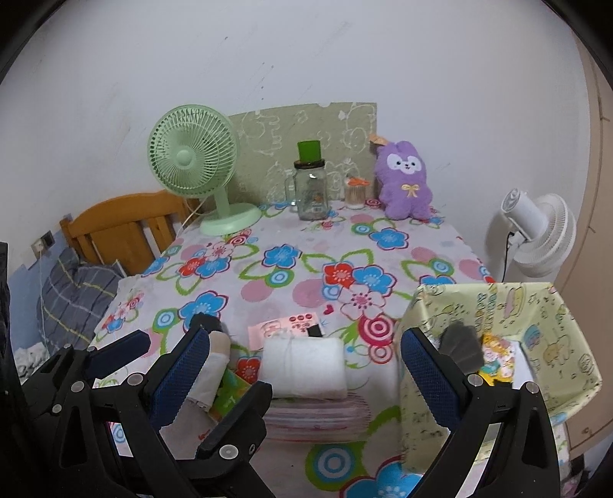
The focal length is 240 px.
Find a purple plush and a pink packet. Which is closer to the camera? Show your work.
Purple plush: pixel (405, 194), depth ≈ 49.3 cm
Pink packet: pixel (297, 324), depth ≈ 29.0 cm
Depths: 29.0 < 49.3
Closer to the camera: pink packet
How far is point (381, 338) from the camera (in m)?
0.266
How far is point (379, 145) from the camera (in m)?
0.542
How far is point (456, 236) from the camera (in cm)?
43.9
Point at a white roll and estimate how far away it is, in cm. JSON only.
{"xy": [301, 367], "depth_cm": 22.2}
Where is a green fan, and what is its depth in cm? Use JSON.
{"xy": [192, 151], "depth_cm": 39.0}
